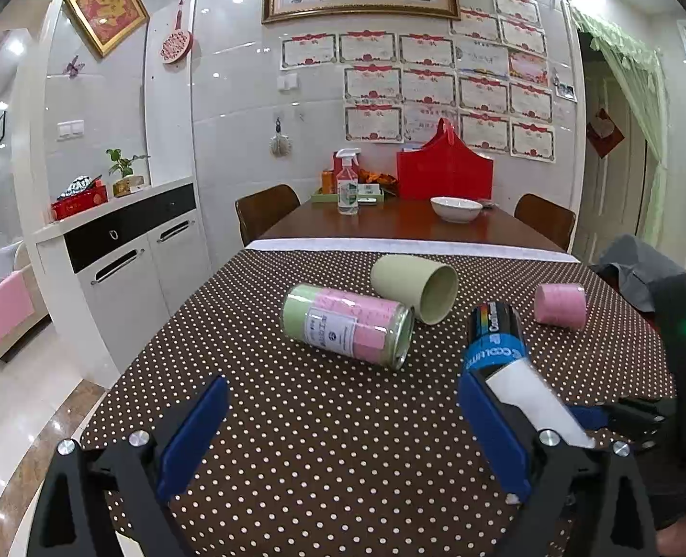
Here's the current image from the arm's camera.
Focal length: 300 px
Of the cloth near 316,429 and the point at 317,133, the lower depth value goes to the cloth near 316,429.
Of the pink cup near 560,305 and the white cabinet near 139,257, the lower depth value goes to the pink cup.
Of the white bowl near 456,208 and the pale green cup near 414,281, the lower depth value goes to the pale green cup.
Of the red bag near 444,168 and the spray bottle near 347,183, the lower depth value goes to the spray bottle.
Of the point at 262,338 and the point at 374,424, the lower depth value goes to the point at 374,424.
Of the point at 265,296 and the point at 253,457, the lower depth value goes to the point at 253,457.
Measured from the camera, the point at 362,72 is 1.150 meters away.
The picture puts the point at 491,208 at a depth of 1.080 meters.
